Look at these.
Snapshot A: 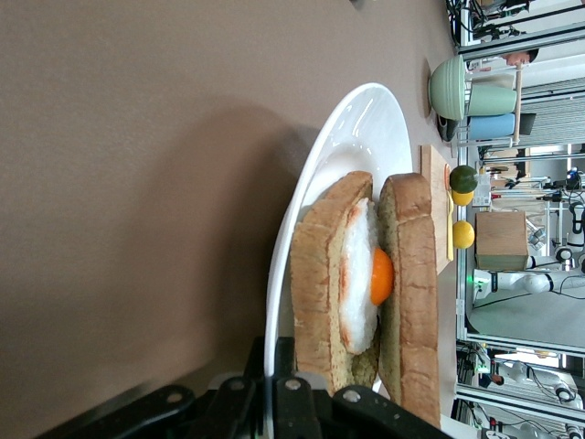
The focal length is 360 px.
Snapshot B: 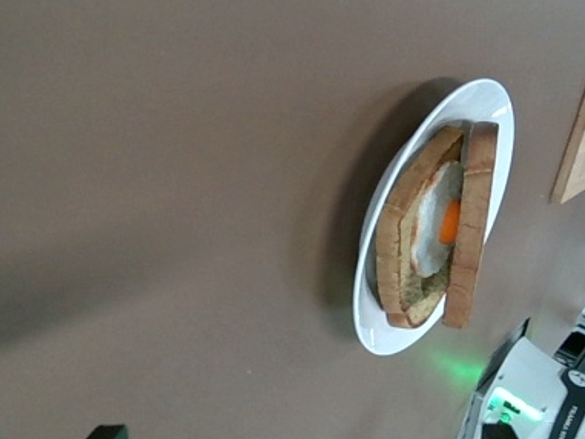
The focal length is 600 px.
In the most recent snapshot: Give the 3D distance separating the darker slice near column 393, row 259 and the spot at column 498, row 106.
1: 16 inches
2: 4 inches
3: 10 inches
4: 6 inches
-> 4
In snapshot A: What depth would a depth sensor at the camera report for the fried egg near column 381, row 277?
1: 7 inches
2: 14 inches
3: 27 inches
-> 1
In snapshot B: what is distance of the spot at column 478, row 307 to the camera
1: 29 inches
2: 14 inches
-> 1
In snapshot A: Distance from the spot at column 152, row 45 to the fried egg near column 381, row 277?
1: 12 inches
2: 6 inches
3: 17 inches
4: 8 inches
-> 2
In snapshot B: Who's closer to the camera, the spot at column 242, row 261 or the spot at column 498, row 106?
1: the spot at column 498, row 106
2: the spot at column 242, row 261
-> 2
